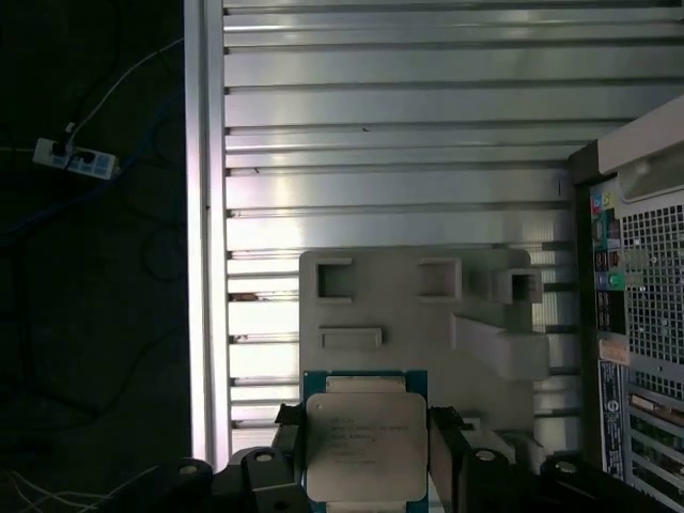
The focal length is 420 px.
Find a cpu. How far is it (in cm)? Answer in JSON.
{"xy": [366, 440], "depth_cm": 14.2}
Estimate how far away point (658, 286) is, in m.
0.312
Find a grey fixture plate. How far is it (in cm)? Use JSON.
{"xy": [417, 310], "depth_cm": 39.4}
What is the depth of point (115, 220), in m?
1.211
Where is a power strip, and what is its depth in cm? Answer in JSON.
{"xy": [75, 159], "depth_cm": 120.6}
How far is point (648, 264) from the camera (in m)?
0.319
